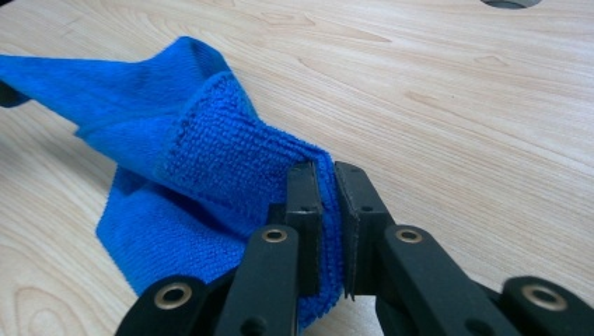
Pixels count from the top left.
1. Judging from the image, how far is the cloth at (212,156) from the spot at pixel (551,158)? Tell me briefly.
Around 17.8 cm, point to point.
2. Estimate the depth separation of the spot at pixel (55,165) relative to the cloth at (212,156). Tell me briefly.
Around 10.1 cm deeper.
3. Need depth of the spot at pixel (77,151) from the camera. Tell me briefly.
Close to 21.7 cm.
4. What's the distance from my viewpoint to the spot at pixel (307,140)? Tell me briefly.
19.5 cm from the camera.
